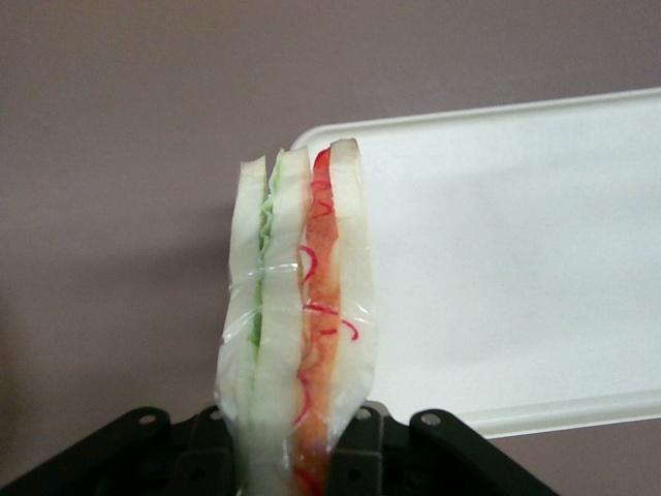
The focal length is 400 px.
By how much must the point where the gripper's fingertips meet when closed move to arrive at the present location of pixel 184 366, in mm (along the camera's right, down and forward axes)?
(-111, 41, 165)

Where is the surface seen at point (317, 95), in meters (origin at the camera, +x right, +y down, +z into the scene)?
(-0.012, -0.119, 0.301)

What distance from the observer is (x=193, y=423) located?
10.8 centimetres

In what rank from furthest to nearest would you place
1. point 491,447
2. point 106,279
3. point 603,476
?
1. point 603,476
2. point 106,279
3. point 491,447

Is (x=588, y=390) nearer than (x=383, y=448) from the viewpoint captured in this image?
No

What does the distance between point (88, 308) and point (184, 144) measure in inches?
6.05

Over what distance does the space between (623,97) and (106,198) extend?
40.5cm

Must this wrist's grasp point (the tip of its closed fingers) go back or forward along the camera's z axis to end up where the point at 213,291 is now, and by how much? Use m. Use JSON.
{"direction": "forward", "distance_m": 0.157}

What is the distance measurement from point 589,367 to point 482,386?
0.091 metres

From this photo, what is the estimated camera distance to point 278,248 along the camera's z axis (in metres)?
0.122

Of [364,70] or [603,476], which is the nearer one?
[364,70]

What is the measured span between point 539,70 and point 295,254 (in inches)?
11.15

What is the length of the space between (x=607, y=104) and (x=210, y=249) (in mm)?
327

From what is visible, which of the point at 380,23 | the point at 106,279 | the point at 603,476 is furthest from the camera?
the point at 603,476

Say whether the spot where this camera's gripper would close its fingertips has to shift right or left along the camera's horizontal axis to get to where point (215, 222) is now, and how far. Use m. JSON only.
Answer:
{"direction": "left", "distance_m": 0.080}

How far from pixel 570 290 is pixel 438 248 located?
4.56 inches

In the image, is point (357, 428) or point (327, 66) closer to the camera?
point (357, 428)

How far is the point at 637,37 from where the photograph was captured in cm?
29.9

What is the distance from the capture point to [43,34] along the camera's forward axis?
292 mm

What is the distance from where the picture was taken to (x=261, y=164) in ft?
0.506

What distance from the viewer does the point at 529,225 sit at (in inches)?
12.46

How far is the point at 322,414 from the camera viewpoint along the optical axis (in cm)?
9.7

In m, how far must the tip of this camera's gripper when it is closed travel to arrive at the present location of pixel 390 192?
0.186

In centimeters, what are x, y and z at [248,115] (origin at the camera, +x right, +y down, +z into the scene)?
(-6.4, -10.4, 30.2)

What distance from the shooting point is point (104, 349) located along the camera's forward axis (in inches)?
12.83

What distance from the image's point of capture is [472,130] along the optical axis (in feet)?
1.002

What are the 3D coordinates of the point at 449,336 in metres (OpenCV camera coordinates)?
(0.095, 0.068, 0.327)
